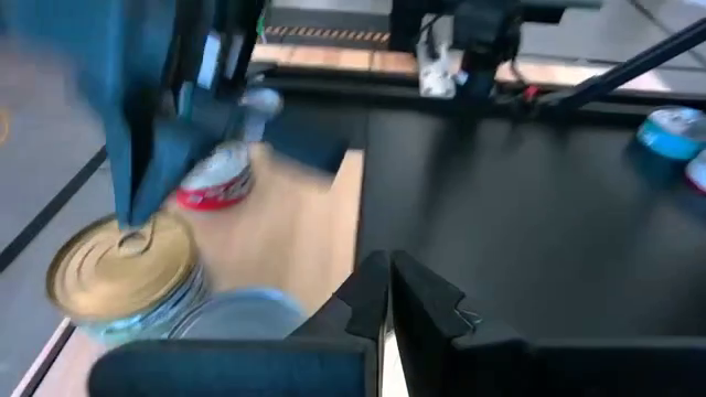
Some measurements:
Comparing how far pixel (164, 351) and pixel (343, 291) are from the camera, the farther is pixel (343, 291).
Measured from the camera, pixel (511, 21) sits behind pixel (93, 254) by 0.23 m.
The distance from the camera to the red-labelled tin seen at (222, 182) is 0.32 m.
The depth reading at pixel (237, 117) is 0.17 m.
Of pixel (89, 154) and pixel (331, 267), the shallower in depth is pixel (331, 267).
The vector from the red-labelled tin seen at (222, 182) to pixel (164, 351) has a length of 0.30 m.
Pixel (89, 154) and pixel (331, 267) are 1.82 m apart.
